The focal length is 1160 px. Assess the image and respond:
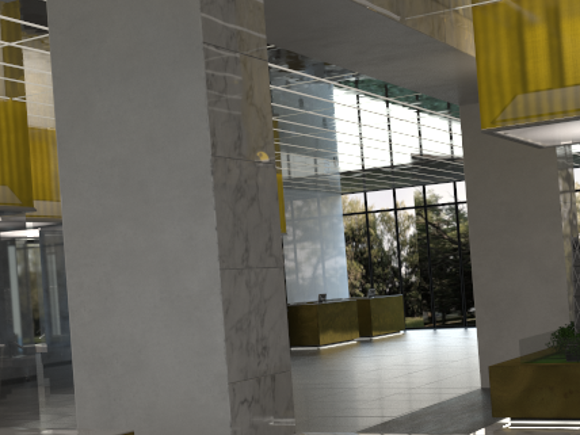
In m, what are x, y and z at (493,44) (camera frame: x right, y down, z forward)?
(2.69, -2.37, 17.54)

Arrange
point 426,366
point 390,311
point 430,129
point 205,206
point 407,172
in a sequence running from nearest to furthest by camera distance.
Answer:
point 205,206 → point 426,366 → point 430,129 → point 407,172 → point 390,311

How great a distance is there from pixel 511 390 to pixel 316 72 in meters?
6.83

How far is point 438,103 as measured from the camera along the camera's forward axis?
27095 mm

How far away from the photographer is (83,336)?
10861 millimetres

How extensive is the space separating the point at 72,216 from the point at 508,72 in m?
8.40

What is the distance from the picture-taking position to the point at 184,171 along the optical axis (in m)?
10.5

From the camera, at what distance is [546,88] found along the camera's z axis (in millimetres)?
17274

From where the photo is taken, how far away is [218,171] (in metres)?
10.5

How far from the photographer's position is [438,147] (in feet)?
119

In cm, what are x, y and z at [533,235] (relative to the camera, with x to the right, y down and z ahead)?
(427, 36, 2322)

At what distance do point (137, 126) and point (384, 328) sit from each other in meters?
36.2

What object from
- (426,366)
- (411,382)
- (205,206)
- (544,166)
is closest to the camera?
(205,206)

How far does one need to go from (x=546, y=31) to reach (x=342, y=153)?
727 inches

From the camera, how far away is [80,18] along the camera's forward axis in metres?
10.9

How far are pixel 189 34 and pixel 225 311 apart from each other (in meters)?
2.46

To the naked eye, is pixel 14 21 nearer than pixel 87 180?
No

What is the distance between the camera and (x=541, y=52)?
1731cm

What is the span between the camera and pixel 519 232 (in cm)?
2332

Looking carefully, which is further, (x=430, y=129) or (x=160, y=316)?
(x=430, y=129)

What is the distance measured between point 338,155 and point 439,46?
723 inches

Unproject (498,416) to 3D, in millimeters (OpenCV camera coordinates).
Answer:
(2840, 2863, 17735)

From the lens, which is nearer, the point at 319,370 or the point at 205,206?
the point at 205,206
